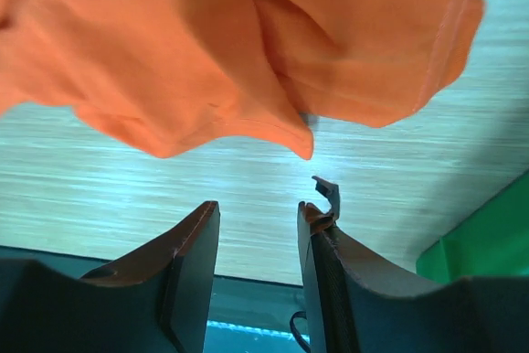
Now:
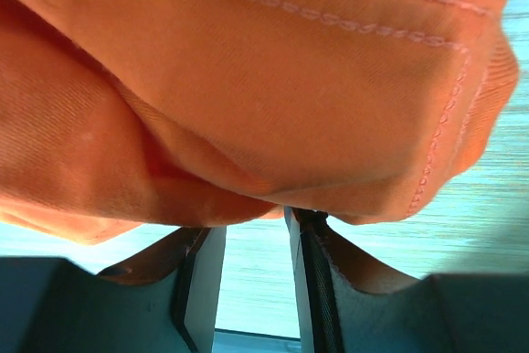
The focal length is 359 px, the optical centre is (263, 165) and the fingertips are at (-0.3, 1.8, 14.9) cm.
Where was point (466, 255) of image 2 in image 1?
[453, 177]
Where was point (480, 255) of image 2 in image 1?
[463, 177]
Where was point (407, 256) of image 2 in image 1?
[407, 179]
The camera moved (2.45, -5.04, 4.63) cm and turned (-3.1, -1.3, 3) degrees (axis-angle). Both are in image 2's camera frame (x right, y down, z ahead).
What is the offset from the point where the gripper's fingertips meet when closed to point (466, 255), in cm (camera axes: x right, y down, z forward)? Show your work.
Match in image 1: (453, 177)
Lens distortion: small
Corrected for the turn = (453, 177) rotated by (3.1, 1.3, -3) degrees = (463, 147)
Disparity in y = 147 − 255 = -108 px
Pixels from centre = 147 − 165 = -18 px
Depth = (focal length × move down − pixels from centre × move ahead) ÷ disparity = (359 × (-5.04) − (-18) × 4.63) ÷ (-108) = (-1809.36 − (-83.34)) ÷ (-108) = -1726.02 ÷ (-108) = 16.0 cm
Right of the camera = (x − centre x) × depth ÷ focal length = (466 − 263) × 16.0 ÷ 359 = 9.0 cm
Down from the camera = (y − centre y) × depth ÷ focal length = (255 − 165) × 16.0 ÷ 359 = 4.0 cm
From the fingertips = (right, down, depth) − fingertips = (9.0, 4.0, 16.0) − (-0.3, 1.8, 14.9) = (9.3, 2.2, 1.1) cm
If I closed now, would that point be between the fingertips? no
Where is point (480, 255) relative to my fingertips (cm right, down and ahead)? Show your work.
Match in image 1: (463, 177)
Lens distortion: small
Corrected for the turn = (463, 177) rotated by (3.1, 1.3, -3) degrees = (474, 147)
Disparity in y = 147 − 255 = -108 px
Pixels from centre = 147 − 165 = -18 px
Depth = (focal length × move down − pixels from centre × move ahead) ÷ disparity = (359 × (-5.04) − (-18) × 4.63) ÷ (-108) = (-1809.36 − (-83.34)) ÷ (-108) = -1726.02 ÷ (-108) = 16.0 cm
Right of the camera ≈ 9.8 cm
Down from the camera ≈ 4.1 cm
From the fingertips = (right, down, depth) − fingertips = (9.8, 4.1, 16.0) − (-0.3, 1.8, 14.9) = (10.1, 2.3, 1.1) cm
If I closed now, would that point be between the fingertips? no
